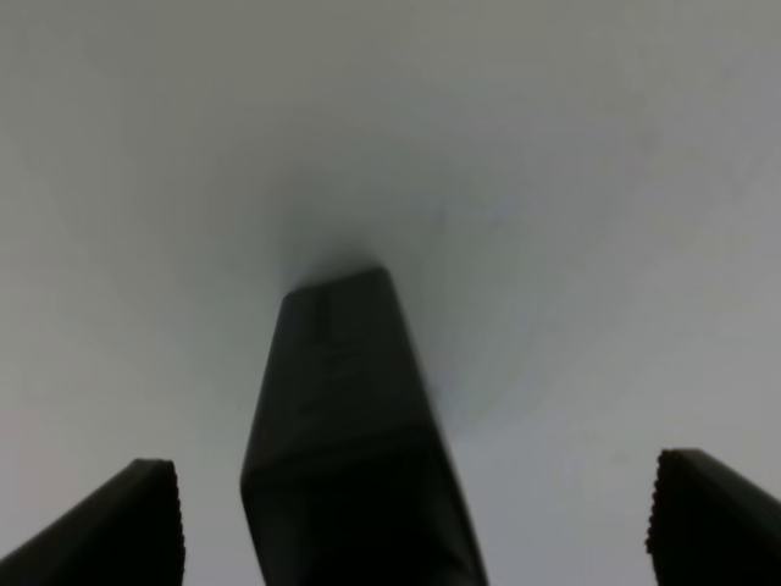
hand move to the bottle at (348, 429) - left 1.2 cm, then up 0.5 cm, then forward 0.8 cm
